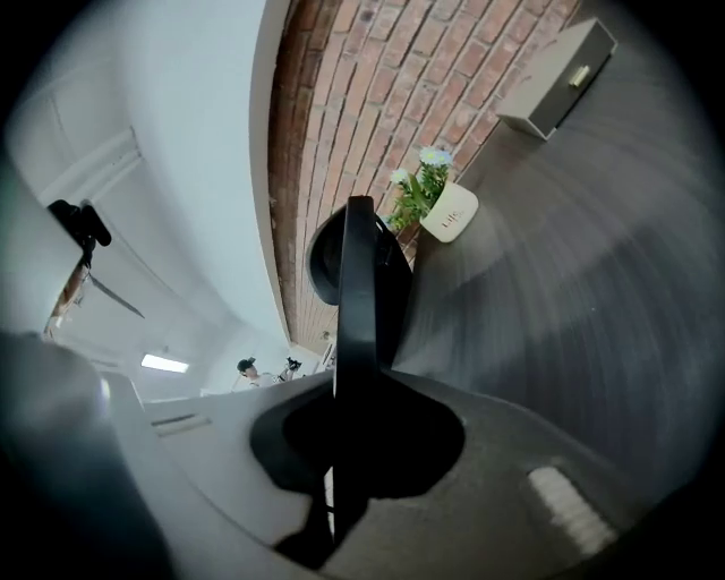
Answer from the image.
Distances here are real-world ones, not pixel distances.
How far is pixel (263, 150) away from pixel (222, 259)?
108.8 centimetres.
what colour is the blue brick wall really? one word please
red
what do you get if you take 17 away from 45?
45 minus 17 is 28.
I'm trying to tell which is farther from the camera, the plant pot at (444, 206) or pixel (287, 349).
Pixel (287, 349).
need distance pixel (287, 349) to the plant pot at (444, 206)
393.3 centimetres.
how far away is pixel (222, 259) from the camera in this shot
117.1 centimetres.
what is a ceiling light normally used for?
lighting up a room
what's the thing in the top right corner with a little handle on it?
a small box with a drawer
